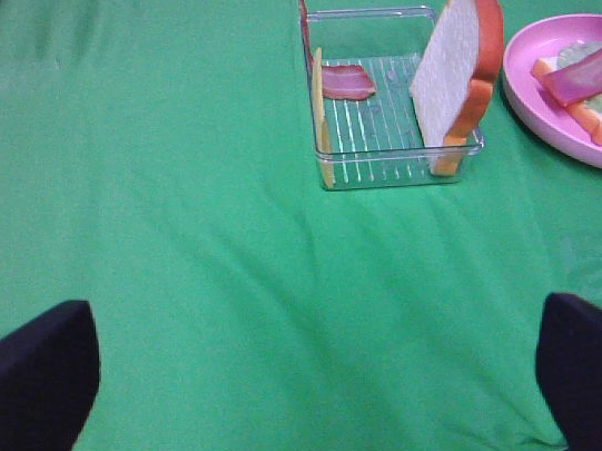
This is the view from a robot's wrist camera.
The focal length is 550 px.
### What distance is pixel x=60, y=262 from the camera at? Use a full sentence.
Pixel x=60, y=262 sits 42.0 cm from the camera.

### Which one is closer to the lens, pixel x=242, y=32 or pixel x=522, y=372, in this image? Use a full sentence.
In the comparison between pixel x=242, y=32 and pixel x=522, y=372, the closer to the camera is pixel x=522, y=372.

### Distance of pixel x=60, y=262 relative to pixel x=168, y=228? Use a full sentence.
The estimated distance from pixel x=60, y=262 to pixel x=168, y=228 is 8.0 cm.

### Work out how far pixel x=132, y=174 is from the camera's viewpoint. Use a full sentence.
Pixel x=132, y=174 has a depth from the camera of 46.9 cm.

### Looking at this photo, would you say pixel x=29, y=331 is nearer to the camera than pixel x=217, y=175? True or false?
true

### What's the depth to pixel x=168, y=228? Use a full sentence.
The distance between the lens and pixel x=168, y=228 is 43.7 cm.

